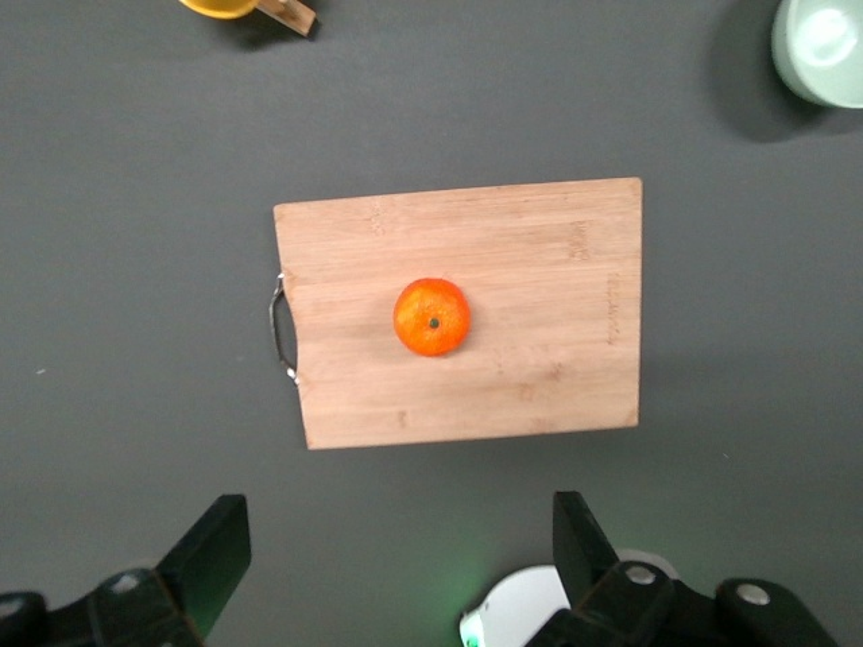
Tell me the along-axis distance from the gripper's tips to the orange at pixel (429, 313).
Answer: Approx. 10.9 inches.
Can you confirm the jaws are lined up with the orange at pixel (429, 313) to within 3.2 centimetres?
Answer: No.
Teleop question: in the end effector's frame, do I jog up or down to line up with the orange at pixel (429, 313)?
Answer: Up.
